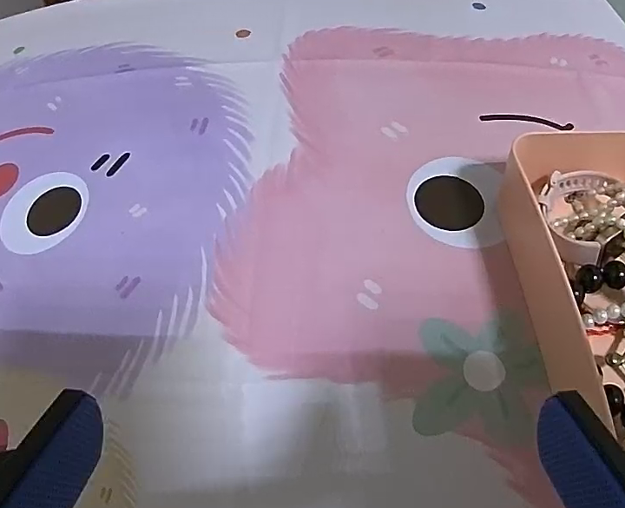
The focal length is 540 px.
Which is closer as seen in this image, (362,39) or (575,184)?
(575,184)

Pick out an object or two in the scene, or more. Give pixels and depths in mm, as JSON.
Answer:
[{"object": "cartoon cloth", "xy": [109, 178], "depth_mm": 331}]

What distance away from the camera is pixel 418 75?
37.6 centimetres

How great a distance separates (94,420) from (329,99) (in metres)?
0.301

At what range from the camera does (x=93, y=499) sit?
0.216m

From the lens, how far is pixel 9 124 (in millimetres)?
374

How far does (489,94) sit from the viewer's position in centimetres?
36.2

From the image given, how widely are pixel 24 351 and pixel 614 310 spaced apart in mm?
312

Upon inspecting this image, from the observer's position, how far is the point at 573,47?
15.71 inches

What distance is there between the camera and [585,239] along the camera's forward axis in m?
0.263

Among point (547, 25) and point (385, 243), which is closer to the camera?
point (385, 243)

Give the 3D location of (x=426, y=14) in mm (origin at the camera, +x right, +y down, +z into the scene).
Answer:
(99, -208, 426)

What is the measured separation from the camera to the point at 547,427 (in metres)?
0.105

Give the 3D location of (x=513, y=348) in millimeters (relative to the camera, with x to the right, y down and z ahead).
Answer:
(100, 47, 250)

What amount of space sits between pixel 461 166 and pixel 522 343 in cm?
12.2

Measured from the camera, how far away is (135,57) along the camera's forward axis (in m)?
0.409

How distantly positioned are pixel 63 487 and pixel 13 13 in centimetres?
155.5

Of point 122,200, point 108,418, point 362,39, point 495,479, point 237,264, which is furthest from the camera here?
point 362,39
